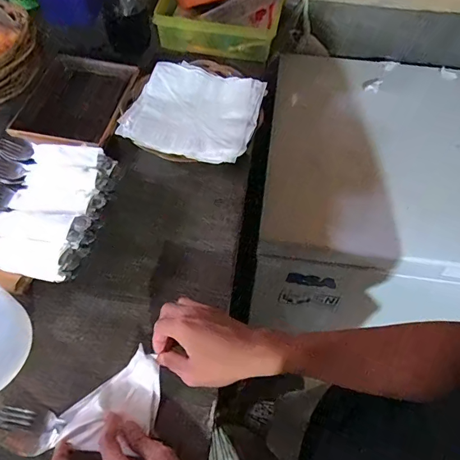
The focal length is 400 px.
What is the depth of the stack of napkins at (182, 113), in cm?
67.8
